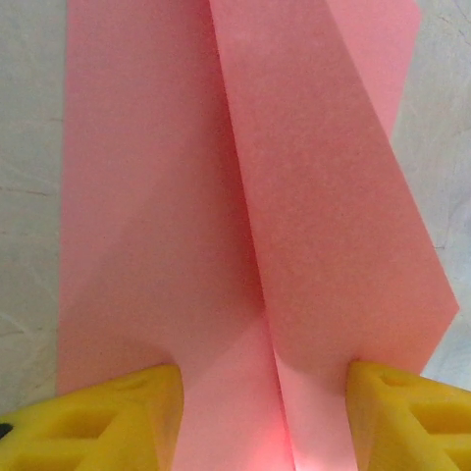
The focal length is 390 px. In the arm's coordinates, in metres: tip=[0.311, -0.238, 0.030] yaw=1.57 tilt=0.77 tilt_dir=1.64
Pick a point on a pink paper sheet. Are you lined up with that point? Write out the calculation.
Pink paper sheet: at (161, 284)
Where the gripper would land if lowered straight down: (223, 354)
Gap right in the image ≈ -0.015 m
Gap up in the image ≈ 0.028 m
Image right, in the arm's axes = (cos(yaw), sin(yaw)) = (cos(1.57), sin(1.57)) = (0.001, 1.000)
Image up, in the arm's axes = (-sin(yaw), cos(yaw)) = (-1.000, 0.001)
Move = gap right × image right + gap up × image up = -0.015 × (0.001, 1.000) + 0.028 × (-1.000, 0.001) = (-0.028, -0.015) m
Goal = tip + move = (0.311, -0.238) + (-0.028, -0.015) = (0.283, -0.253) m
Length of the move = √((-0.028)² + (-0.015)²) = 0.032 m
Lined up (within 0.02 m)? 0.032 ≥ 0.02, so no
